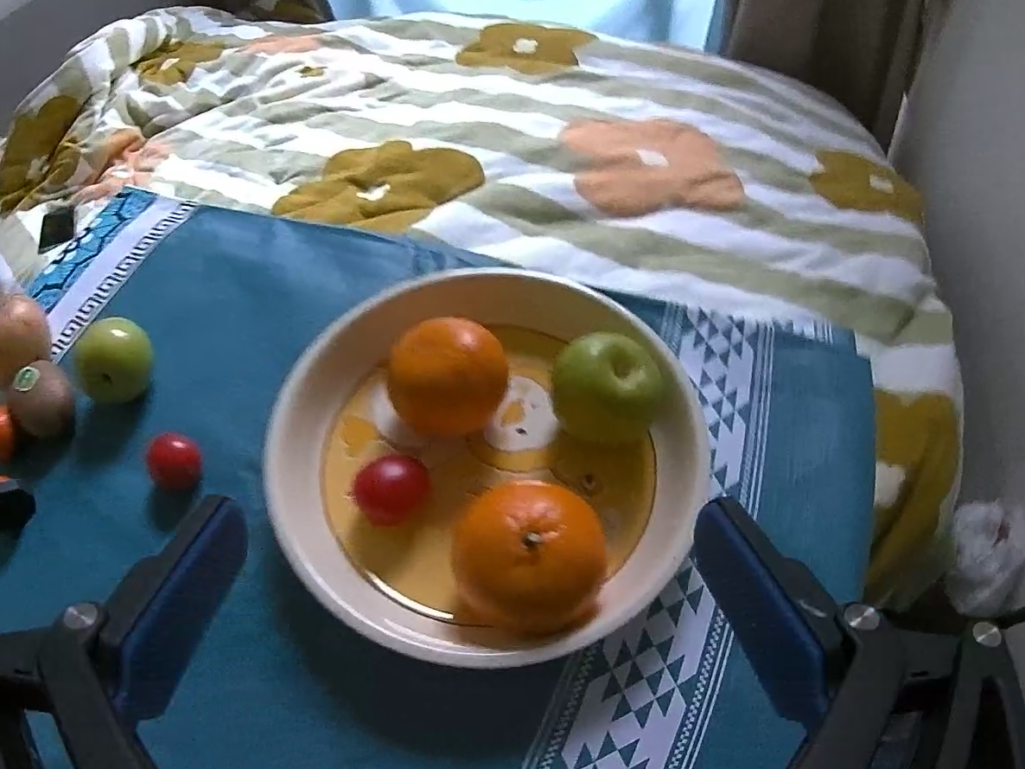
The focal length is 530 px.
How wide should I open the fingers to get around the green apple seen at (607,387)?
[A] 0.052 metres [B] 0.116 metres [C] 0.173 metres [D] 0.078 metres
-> A
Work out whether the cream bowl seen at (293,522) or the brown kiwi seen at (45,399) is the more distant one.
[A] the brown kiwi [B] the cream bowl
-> A
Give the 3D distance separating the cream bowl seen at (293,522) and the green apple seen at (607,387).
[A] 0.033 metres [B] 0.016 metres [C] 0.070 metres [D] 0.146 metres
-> D
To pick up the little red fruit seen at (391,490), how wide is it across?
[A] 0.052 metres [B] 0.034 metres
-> B
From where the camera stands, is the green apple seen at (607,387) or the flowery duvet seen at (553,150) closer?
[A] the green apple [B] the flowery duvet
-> A
